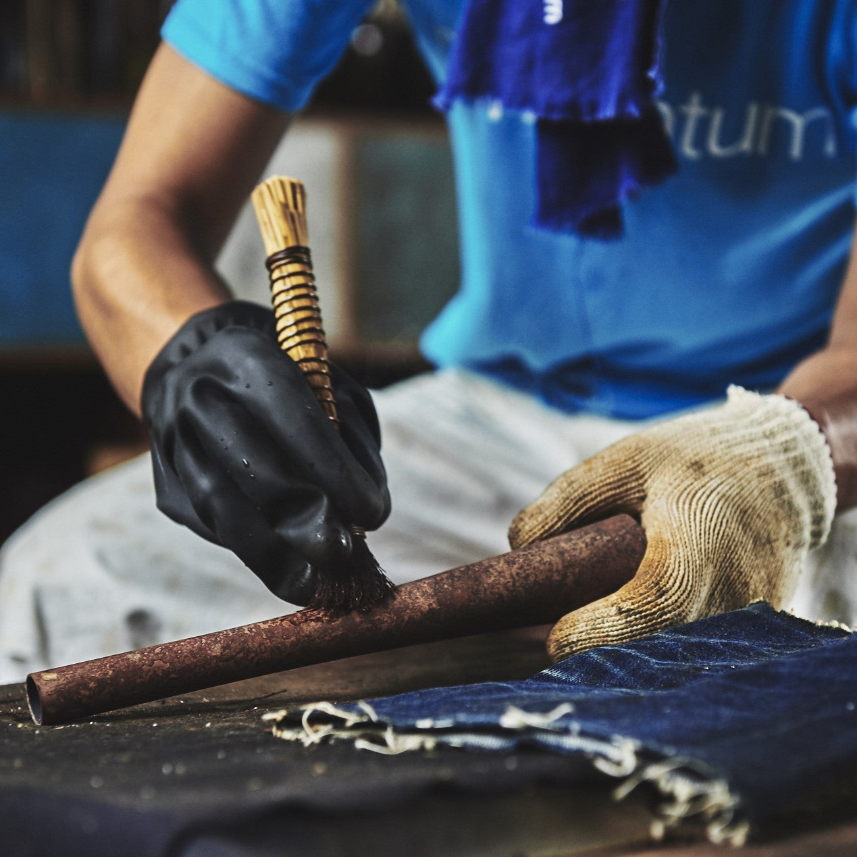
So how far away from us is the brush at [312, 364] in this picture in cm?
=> 71.5 centimeters
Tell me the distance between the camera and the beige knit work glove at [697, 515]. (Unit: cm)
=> 71.2 centimeters
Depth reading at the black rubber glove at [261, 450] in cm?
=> 68.6 centimeters
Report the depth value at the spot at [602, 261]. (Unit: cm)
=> 105.6 centimeters
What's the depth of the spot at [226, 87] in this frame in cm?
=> 98.8 centimeters
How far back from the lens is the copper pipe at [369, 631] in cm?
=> 67.8 centimeters
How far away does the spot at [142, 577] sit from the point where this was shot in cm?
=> 94.6 centimeters
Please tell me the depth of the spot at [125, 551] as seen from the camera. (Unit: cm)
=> 95.4 centimeters
